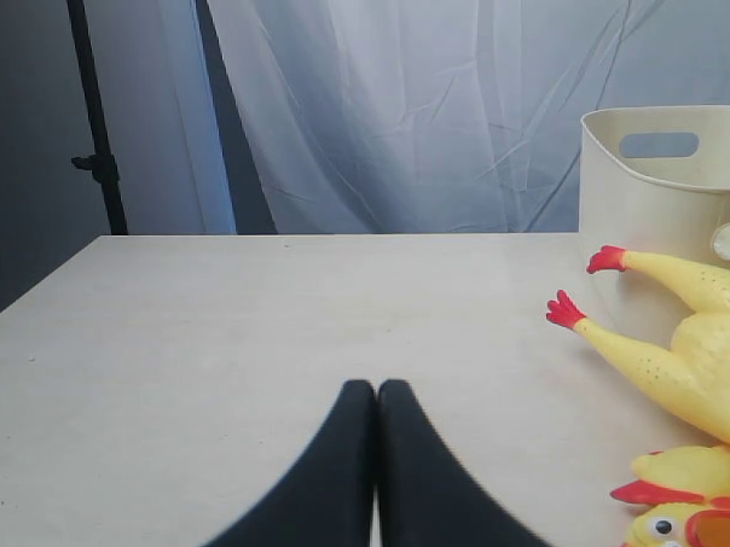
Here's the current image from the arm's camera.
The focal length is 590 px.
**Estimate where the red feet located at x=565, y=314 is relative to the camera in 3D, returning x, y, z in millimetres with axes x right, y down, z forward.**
(146, 40, 452)

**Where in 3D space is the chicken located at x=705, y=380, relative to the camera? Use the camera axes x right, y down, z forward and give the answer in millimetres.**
(182, 65, 328)

